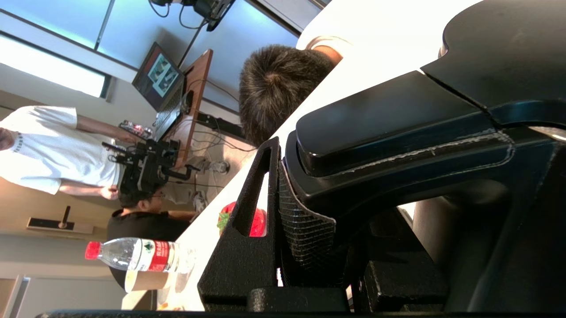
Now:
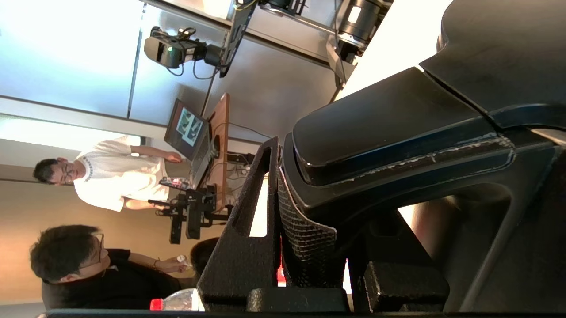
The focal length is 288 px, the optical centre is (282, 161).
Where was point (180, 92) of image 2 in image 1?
[159, 36]
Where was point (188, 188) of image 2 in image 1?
[149, 138]
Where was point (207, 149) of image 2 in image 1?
[177, 103]
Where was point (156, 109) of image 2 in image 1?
[130, 46]
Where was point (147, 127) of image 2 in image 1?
[115, 66]
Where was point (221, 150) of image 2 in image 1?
[192, 107]
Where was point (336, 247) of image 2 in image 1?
on the gripper
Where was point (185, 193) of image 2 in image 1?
[145, 143]
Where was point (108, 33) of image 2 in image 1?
out of view
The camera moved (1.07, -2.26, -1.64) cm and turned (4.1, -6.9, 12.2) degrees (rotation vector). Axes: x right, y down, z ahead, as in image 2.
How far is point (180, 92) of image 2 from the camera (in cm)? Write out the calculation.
Same point in image 1: (159, 36)
Lens distortion: small
With the camera's turn undone = (159, 36) rotated by (-4.1, 6.9, -12.2) degrees = (181, 88)
Parallax in y = 88 − 92 = -4 px, too small to triangulate
Estimated depth ≈ 155.2 cm
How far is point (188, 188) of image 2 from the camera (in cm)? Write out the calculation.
Same point in image 1: (149, 138)
Lens distortion: small
With the camera's turn undone = (149, 138) rotated by (-4.1, 6.9, -12.2) degrees = (189, 183)
Parallax in y = 183 − 188 = -5 px, too small to triangulate
Estimated depth ≈ 115.1 cm
